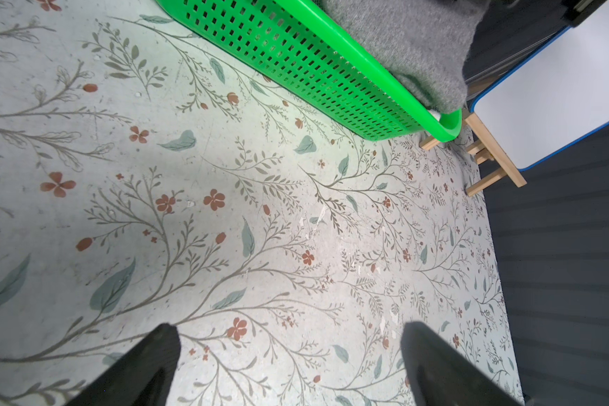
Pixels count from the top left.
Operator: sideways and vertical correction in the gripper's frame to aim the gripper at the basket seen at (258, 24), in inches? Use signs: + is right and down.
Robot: [-0.9, -4.7]
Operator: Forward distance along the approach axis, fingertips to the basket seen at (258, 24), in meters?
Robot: 0.159
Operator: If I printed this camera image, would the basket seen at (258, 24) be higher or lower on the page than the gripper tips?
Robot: higher
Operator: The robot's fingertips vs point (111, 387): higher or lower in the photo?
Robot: higher
